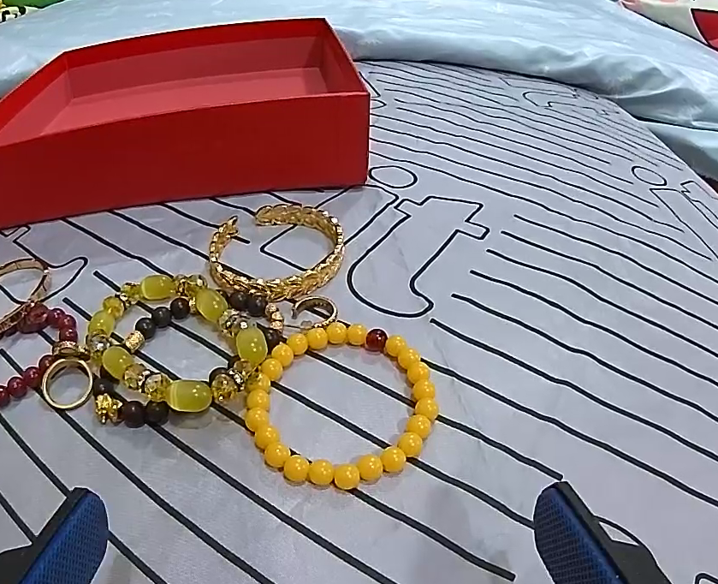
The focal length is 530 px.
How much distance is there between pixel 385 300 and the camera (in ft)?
0.682

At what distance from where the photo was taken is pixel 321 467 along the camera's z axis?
0.145m

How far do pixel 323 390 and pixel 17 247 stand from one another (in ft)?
0.617

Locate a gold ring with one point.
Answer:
[66,383]

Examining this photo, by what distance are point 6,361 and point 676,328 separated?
0.918 feet

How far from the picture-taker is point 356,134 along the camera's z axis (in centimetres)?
25.3

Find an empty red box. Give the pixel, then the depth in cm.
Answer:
(181, 147), 24.2 cm

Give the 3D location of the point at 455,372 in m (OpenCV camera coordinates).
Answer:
(0.034, 0.027, 0.180)

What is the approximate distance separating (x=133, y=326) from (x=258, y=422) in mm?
75

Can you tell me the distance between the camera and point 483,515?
0.139 metres

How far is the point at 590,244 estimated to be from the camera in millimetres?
243

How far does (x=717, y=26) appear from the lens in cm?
77.7

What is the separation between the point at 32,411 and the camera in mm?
161

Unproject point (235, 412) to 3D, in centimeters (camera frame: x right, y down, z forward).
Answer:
(-4.0, 3.9, 16.5)

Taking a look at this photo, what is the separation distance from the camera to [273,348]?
18.4 centimetres

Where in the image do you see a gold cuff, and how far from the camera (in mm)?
(280, 254), 230 mm

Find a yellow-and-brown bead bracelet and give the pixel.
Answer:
(173, 353)

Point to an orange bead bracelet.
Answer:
(344, 400)

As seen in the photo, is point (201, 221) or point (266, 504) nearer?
point (266, 504)

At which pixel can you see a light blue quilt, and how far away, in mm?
(489,19), 545 mm

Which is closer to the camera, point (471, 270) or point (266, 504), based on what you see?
point (266, 504)

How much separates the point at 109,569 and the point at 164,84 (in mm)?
415

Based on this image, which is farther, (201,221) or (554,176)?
(554,176)
